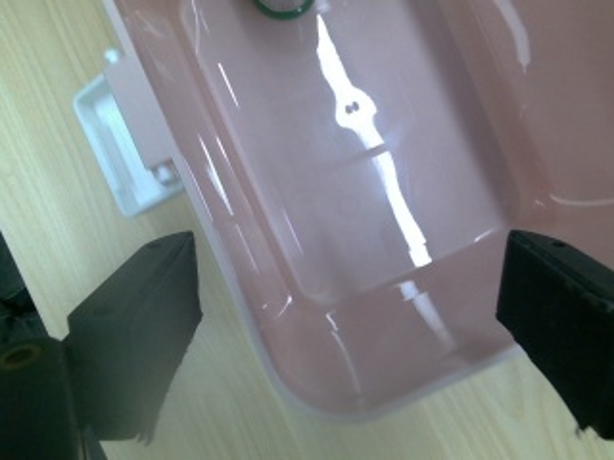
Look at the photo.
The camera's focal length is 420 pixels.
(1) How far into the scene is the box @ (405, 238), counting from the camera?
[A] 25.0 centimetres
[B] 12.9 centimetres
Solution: A
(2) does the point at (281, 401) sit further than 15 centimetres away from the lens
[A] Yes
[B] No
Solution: A
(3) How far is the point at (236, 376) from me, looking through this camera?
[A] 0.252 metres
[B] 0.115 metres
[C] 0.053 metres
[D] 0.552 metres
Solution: A
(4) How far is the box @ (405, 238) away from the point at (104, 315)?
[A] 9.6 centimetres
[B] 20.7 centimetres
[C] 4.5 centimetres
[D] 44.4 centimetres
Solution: B
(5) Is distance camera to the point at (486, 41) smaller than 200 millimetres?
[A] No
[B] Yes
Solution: A
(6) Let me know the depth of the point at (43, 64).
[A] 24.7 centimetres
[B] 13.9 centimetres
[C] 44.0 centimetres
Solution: A
